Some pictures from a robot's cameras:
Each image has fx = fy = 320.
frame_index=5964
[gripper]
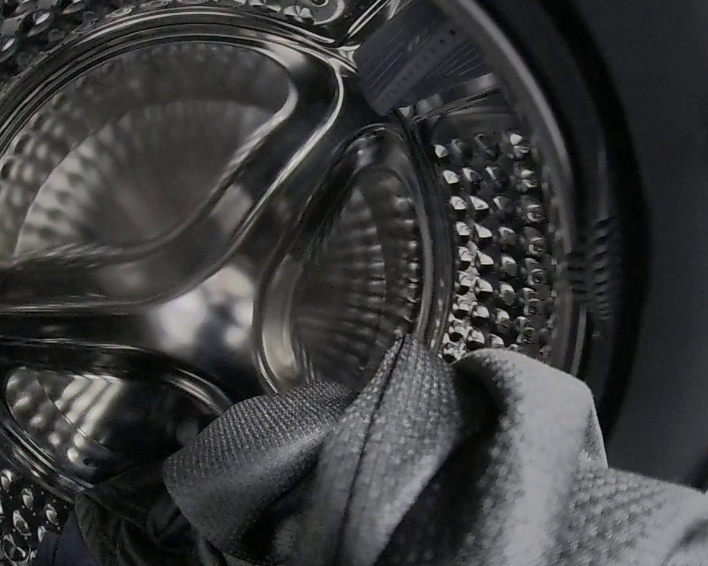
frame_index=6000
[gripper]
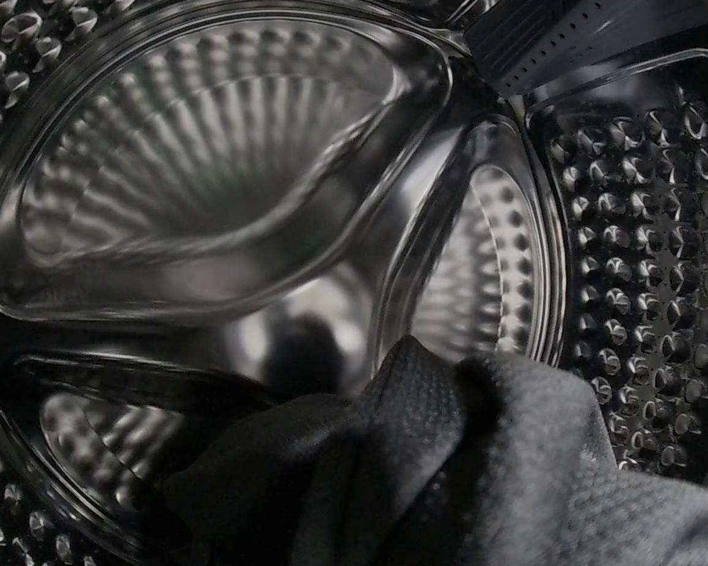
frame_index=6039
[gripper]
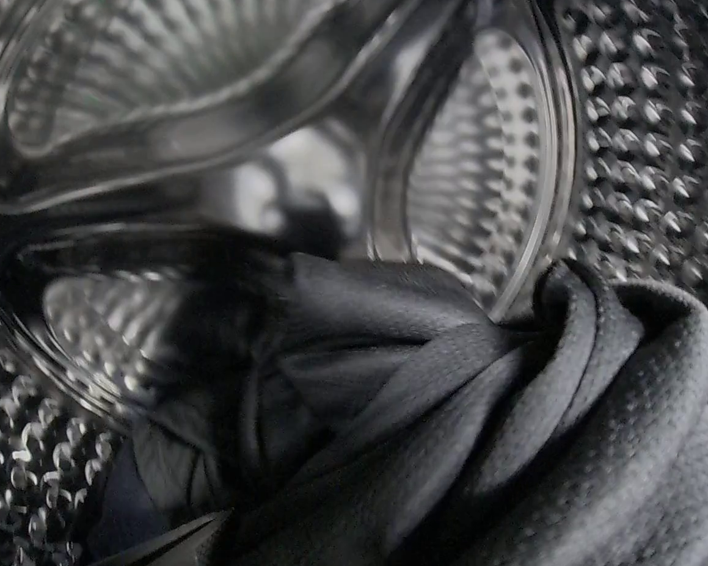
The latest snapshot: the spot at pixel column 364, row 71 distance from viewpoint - 0.17 metres
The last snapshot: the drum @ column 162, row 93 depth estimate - 0.15 metres
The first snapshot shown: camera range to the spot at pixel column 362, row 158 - 0.30 metres
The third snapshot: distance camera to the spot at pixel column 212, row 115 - 0.16 metres
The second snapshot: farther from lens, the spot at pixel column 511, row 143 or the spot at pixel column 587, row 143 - The spot at pixel column 511, row 143
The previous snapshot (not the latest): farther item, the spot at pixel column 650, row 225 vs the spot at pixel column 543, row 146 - The spot at pixel column 543, row 146
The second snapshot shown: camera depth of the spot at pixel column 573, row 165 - 0.24 metres
